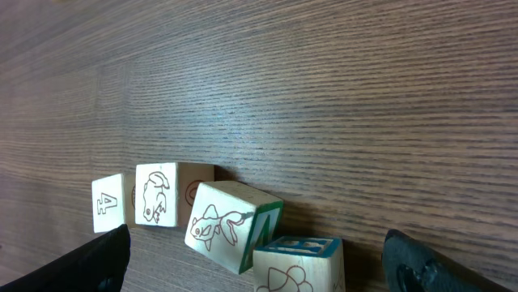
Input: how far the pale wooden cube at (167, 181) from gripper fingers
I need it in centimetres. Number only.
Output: 5.4
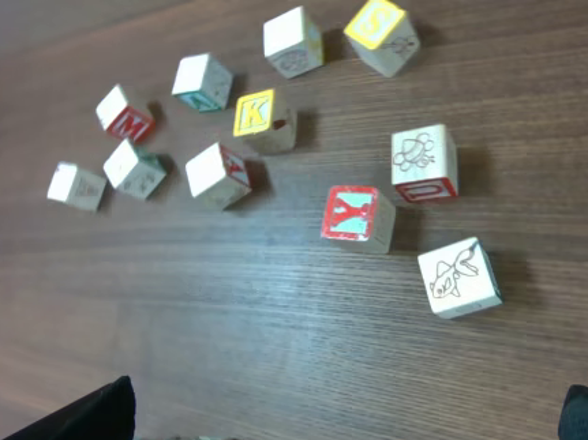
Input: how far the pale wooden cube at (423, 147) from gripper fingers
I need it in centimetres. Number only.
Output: 16.6
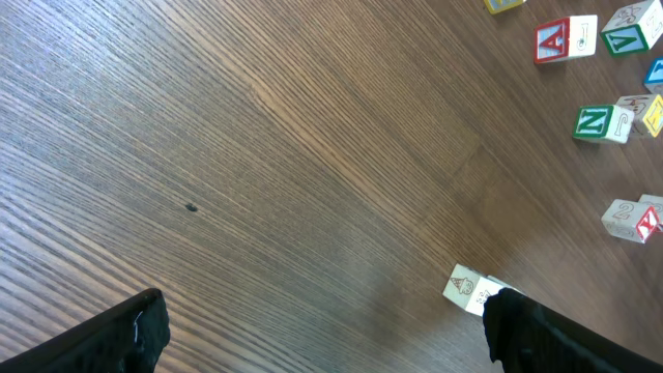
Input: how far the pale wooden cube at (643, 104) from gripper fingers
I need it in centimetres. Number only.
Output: 37.5
